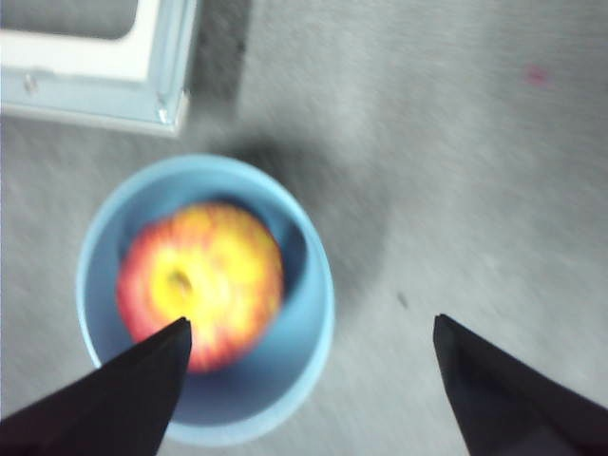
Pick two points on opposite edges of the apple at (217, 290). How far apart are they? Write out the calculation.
Physical size: about 7.1 cm
Edges: (131, 244), (271, 320)
Size in the image = sqrt((271 - 131)^2 + (320 - 244)^2) = 159 px
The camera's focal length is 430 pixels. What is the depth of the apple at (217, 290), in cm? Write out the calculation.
Depth = focal length * physical size / size in the image = 430 * 7.1 / 159 = 19.2 cm
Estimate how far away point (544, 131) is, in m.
0.222
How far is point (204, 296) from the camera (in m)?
0.182
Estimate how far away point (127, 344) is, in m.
0.210
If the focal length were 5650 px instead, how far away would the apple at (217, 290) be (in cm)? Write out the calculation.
Depth = focal length * physical size / size in the image = 5650 * 7.1 / 159 = 252.3 cm
